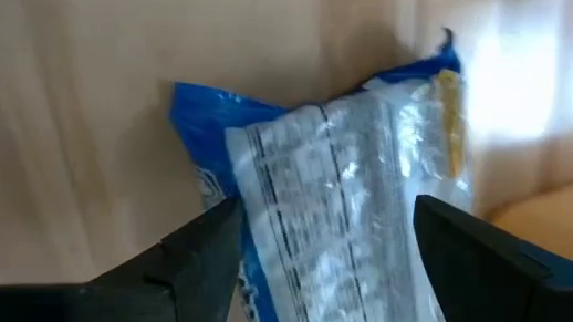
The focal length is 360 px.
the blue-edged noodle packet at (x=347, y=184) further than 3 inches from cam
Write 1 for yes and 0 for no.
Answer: 1
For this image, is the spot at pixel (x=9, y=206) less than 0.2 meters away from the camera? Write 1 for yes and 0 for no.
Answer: 1
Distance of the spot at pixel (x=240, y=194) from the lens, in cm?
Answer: Roughly 11.3 centimeters from the viewpoint.
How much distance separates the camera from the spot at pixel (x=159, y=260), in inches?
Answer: The spot at pixel (x=159, y=260) sits about 2.6 inches away.
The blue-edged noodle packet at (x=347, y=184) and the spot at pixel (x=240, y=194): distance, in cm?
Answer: roughly 3.6 centimeters
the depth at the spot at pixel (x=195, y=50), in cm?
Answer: It's about 11.6 centimeters away.
